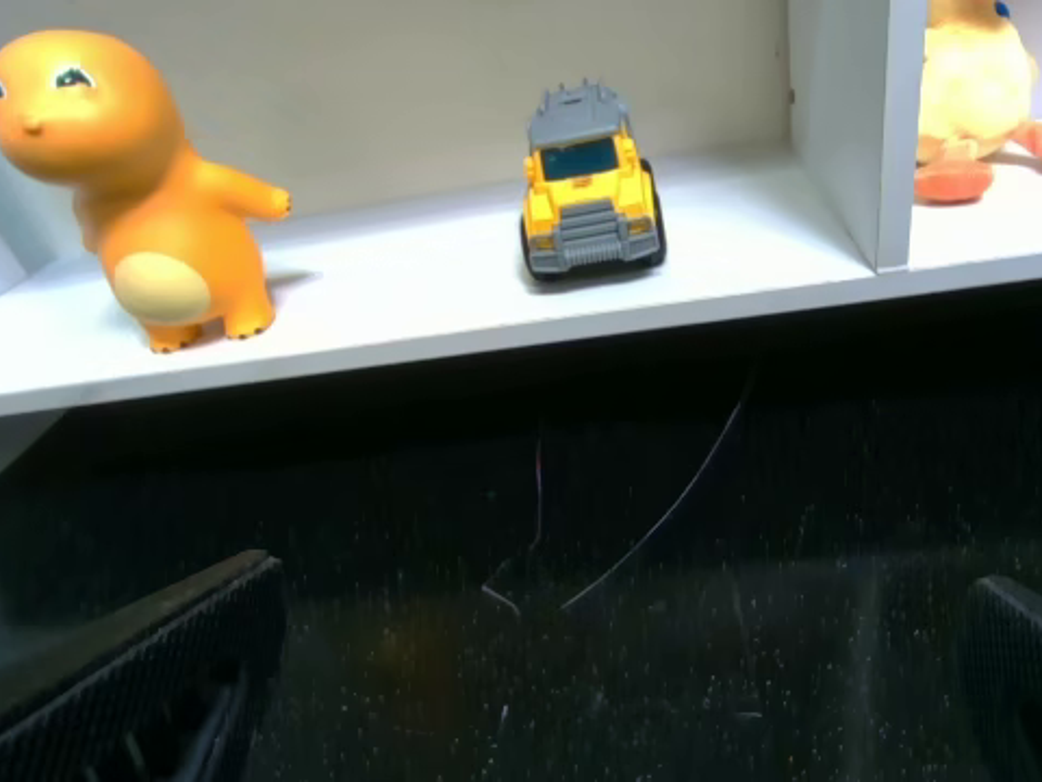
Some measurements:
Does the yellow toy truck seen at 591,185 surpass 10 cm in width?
nope
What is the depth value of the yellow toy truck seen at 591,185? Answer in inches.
around 12.0 in
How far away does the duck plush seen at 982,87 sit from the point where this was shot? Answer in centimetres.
around 32.2 cm
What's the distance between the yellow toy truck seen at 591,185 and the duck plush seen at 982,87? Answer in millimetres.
around 188 mm
